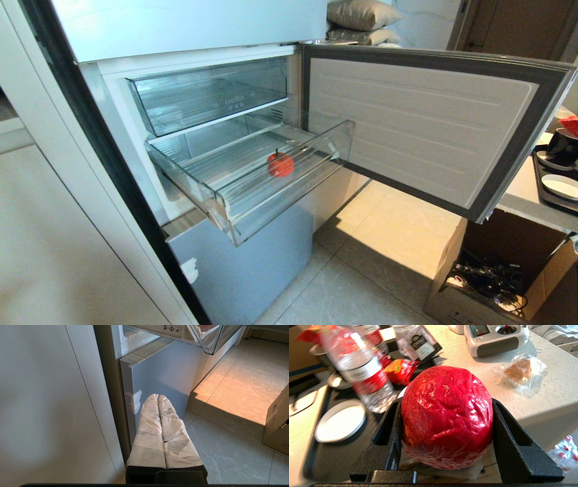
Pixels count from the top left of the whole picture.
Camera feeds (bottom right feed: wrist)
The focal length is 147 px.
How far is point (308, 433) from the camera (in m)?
0.334
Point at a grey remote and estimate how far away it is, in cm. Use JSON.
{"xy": [492, 338], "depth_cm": 37.4}
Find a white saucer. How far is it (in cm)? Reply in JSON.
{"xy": [339, 420], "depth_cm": 34.4}
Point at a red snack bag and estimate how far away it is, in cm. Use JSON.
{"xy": [399, 371], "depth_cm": 35.6}
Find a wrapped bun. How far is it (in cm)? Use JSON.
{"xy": [519, 371], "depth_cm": 32.4}
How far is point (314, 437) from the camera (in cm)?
32.2
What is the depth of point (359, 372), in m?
0.252
